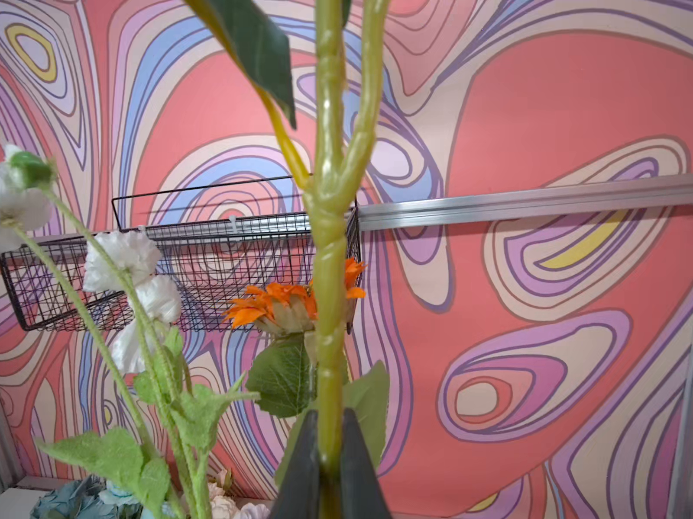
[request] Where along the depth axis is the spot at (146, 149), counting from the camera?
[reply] 45.1 centimeters.
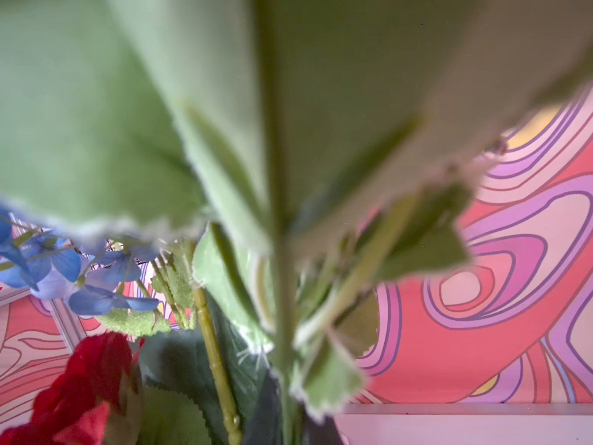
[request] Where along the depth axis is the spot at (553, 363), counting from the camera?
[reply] 38.8 centimeters.
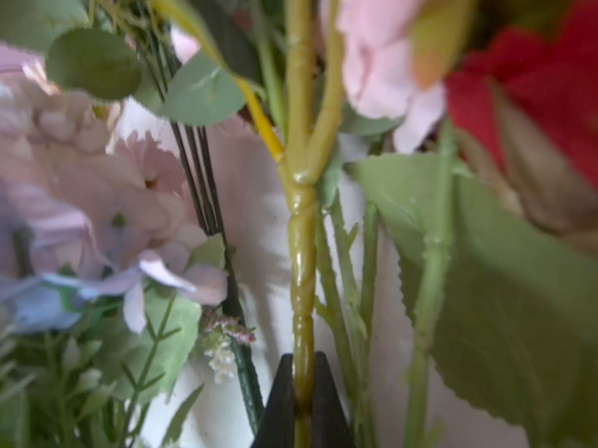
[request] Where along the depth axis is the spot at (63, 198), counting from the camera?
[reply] 7.2 centimeters.
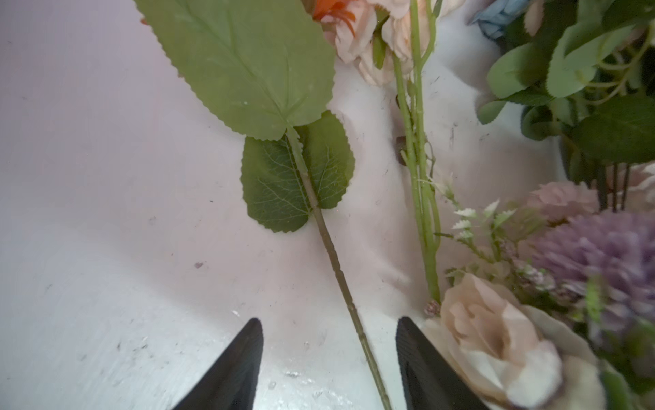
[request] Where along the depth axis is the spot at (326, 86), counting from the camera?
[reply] 11.1 centimeters.
